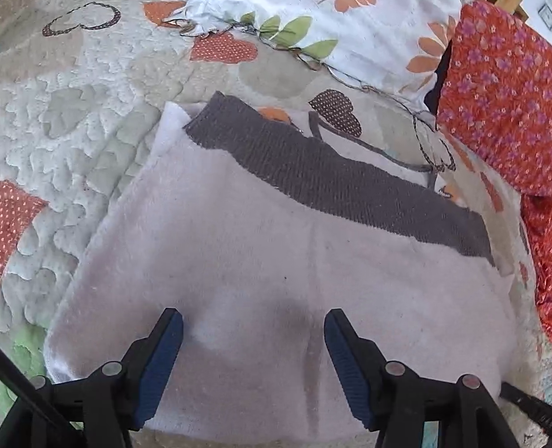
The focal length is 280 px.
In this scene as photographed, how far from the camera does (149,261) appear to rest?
0.441ft

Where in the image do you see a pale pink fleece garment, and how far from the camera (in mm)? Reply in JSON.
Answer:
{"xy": [258, 272], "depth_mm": 157}

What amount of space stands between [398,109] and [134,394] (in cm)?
46.2

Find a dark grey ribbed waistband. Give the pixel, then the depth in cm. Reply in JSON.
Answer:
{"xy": [329, 177], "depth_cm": 23.4}

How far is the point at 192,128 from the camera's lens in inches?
7.60

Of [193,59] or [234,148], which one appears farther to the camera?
[193,59]

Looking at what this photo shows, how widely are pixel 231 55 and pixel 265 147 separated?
16.1cm

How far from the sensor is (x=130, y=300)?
120mm

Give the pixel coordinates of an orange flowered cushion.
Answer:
[518, 89]

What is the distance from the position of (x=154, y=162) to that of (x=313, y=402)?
0.178 meters

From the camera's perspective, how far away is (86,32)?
0.689 ft

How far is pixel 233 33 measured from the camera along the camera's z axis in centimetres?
30.8

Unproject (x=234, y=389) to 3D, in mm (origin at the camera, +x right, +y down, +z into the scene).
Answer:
(-20, 86, 125)

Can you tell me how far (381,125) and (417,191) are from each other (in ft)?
0.360

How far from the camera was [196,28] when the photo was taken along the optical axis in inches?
10.75

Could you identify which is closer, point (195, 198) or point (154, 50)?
point (195, 198)

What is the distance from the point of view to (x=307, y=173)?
8.86 inches

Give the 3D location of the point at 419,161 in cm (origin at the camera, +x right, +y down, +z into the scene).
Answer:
(20.0, -8.8, 34.0)

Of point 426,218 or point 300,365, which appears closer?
point 300,365

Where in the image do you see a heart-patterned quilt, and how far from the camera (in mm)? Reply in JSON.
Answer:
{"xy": [47, 119], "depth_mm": 155}

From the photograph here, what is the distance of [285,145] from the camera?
0.229 m
